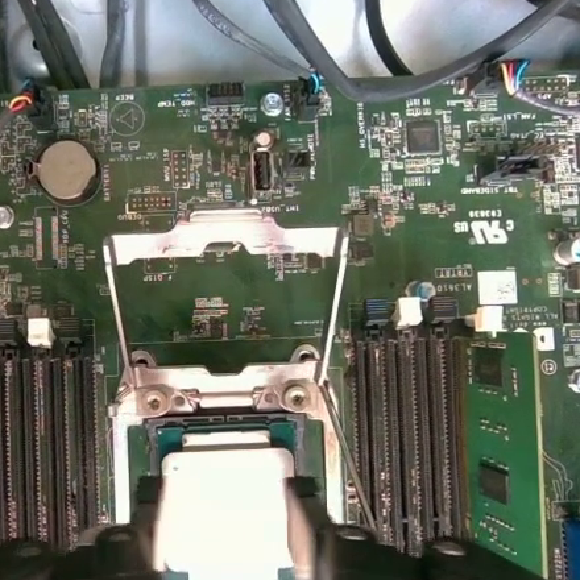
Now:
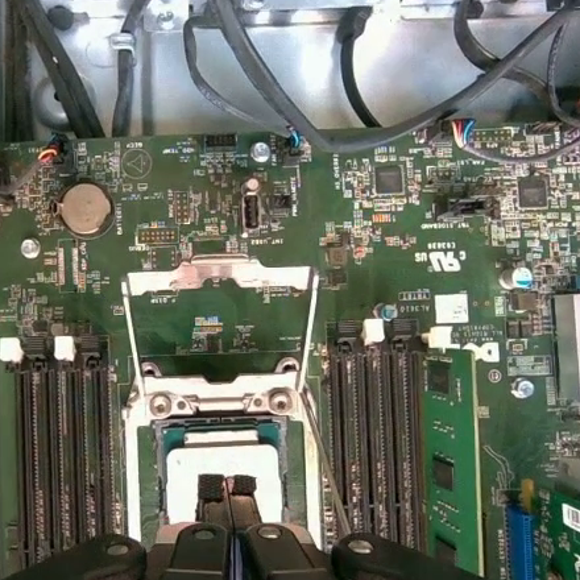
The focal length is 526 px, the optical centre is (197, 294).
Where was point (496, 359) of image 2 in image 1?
[550, 347]
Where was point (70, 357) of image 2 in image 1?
[47, 344]
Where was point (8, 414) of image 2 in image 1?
out of view
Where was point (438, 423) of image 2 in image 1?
[486, 422]
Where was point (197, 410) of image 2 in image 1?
[197, 407]
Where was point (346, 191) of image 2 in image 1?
[372, 150]
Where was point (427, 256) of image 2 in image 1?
[469, 226]
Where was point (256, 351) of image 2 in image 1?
[267, 337]
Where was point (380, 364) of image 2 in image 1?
[414, 352]
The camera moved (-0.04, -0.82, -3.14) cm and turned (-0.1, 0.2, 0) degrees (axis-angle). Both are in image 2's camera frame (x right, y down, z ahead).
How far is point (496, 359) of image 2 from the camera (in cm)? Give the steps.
Same point in image 1: (550, 347)
Lens distortion: small
Corrected for the turn = (550, 347) rotated by (0.1, -0.2, 0) degrees = (547, 346)
Disparity in x = 547 - 496 = 51 px
Pixels from centre = 547 - 197 = 350 px
Depth = (focal length * move right - pixels from centre * move ahead) / disparity = (526 * (-0.04) - 350 * (-3.14)) / 51 = (-21.04 - (-1099)) / 51 = 1077.96 / 51 = 21.1 cm
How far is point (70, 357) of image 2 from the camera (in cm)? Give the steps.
Same point in image 1: (47, 344)
Lens distortion: small
Corrected for the turn = (47, 344) rotated by (0.1, -0.2, 0) degrees = (45, 343)
Disparity in x = 45 - 70 = -25 px
Pixels from centre = 45 - 197 = -152 px
Depth = (focal length * move right - pixels from centre * move ahead) / disparity = (526 * (-0.04) - (-152) * (-3.14)) / (-25) = (-21.04 - 477.28) / (-25) = -498.32 / (-25) = 19.9 cm
